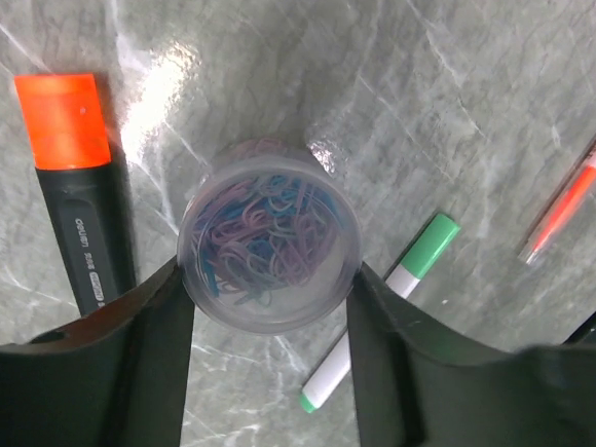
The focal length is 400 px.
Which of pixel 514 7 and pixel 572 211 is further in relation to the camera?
pixel 572 211

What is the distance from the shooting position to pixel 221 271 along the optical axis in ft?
0.435

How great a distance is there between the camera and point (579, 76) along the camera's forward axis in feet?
0.566

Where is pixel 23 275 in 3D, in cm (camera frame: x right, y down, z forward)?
(-12.2, 2.3, 17.5)

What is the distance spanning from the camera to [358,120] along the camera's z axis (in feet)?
0.551

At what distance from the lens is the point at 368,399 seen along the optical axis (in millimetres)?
105

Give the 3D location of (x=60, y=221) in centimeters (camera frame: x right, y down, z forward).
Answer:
(-9.2, -0.1, 15.3)

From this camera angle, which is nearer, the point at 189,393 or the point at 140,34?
the point at 140,34

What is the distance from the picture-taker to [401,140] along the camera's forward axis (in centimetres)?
17.3

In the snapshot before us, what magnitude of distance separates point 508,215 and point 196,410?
188 millimetres

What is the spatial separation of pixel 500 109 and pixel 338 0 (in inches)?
3.31

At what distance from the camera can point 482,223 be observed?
0.635ft

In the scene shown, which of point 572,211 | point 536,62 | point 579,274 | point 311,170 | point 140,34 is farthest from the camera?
point 579,274

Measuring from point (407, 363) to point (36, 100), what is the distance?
0.144 m

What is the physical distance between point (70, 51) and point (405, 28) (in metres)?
0.128

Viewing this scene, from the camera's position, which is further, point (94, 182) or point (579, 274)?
point (579, 274)

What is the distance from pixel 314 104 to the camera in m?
0.163

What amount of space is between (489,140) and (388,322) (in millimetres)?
126

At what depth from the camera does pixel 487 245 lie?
0.651 feet

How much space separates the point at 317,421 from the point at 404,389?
17.8 cm

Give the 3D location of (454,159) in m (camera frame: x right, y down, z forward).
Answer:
(0.070, -0.028, 0.180)

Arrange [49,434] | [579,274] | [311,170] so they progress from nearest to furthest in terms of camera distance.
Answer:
[49,434], [311,170], [579,274]

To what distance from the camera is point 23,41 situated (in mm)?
142
